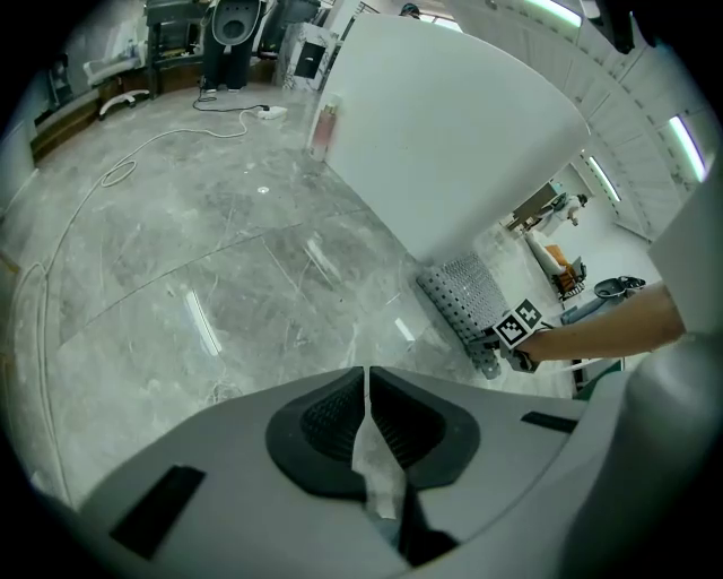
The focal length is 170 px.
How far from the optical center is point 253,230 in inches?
13.50

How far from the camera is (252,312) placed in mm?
278

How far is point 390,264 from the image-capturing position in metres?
0.477

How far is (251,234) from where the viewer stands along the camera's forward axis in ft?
1.105

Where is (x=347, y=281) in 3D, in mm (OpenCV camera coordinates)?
(-41, -15, 393)

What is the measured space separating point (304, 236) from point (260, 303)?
192 millimetres

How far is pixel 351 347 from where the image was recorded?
0.331 m

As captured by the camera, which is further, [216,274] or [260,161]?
[260,161]

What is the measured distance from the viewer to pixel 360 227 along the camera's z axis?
0.492 meters

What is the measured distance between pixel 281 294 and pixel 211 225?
24.4cm

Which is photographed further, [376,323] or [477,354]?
[477,354]

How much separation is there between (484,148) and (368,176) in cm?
34.7

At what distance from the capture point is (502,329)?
0.307 metres

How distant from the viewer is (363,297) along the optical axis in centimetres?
39.2

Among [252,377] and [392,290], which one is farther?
[392,290]

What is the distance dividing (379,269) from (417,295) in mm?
134

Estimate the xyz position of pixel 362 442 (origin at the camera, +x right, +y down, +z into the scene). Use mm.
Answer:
(-5, 292, 255)

